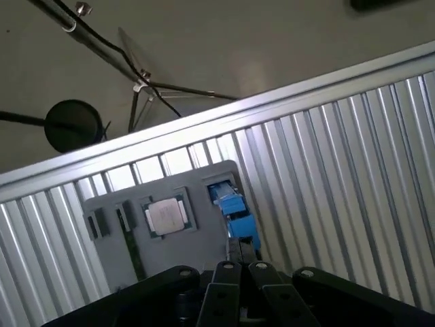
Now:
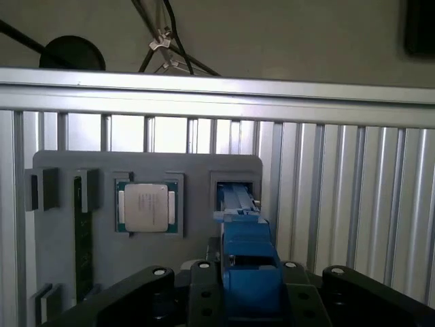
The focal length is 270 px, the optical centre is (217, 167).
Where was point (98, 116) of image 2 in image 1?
[127, 166]
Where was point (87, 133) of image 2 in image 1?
[123, 178]
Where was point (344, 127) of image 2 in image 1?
[294, 115]
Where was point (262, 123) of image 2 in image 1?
[236, 132]
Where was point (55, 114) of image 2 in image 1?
[99, 174]
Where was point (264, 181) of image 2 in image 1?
[251, 171]
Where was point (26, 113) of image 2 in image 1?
[80, 181]
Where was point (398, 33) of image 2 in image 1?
out of view
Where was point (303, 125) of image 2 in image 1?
[265, 124]
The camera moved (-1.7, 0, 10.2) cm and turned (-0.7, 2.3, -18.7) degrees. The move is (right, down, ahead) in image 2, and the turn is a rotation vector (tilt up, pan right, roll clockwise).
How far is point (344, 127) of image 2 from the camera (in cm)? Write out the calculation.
Same point in image 1: (294, 115)
Lens distortion: small
Corrected for the turn = (294, 115) rotated by (0.7, -2.3, 18.7) degrees = (296, 138)
Shift in x = 296 - 344 = -48 px
Pixels from centre = 296 - 217 = 79 px
Depth = (focal length * move right - pixels from centre * move ahead) / shift = (270 * (-1.7) - 79 * 10.2) / (-48) = (-459 - 805.8) / (-48) = -1264.8 / (-48) = 26.3 cm
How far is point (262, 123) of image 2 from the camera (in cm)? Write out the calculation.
Same point in image 1: (236, 132)
Lens distortion: small
Corrected for the turn = (236, 132) rotated by (0.7, -2.3, 18.7) degrees = (236, 135)
Shift in x = 236 - 262 = -26 px
Pixels from centre = 236 - 217 = 19 px
Depth = (focal length * move right - pixels from centre * move ahead) / shift = (270 * (-1.7) - 19 * 10.2) / (-26) = (-459 - 193.8) / (-26) = -652.8 / (-26) = 25.1 cm
